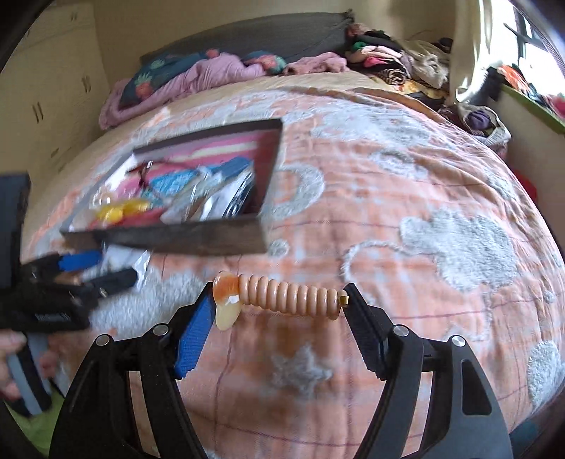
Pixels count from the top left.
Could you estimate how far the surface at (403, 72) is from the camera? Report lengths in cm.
about 99.9 cm
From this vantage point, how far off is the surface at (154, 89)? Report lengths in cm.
about 107.2 cm
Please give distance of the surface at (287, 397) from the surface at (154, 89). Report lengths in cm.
about 170.2 cm
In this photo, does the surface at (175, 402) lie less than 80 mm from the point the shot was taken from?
yep
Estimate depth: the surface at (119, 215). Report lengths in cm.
about 19.1 cm
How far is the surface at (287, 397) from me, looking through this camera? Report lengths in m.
about 0.093 m
